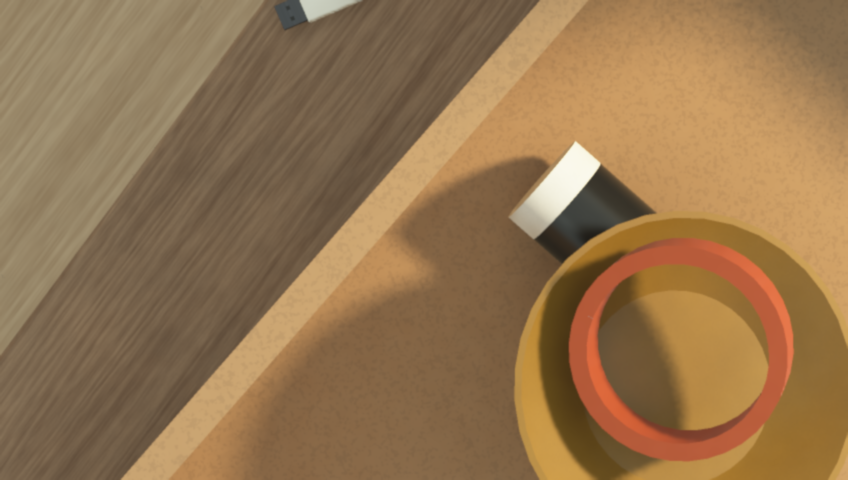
the plate at (685, 360) z-depth (mm)	848
depth to the surface at (586, 97) (mm)	897
measured distance the surface at (525, 211) to the plate at (685, 360) (mm)	96
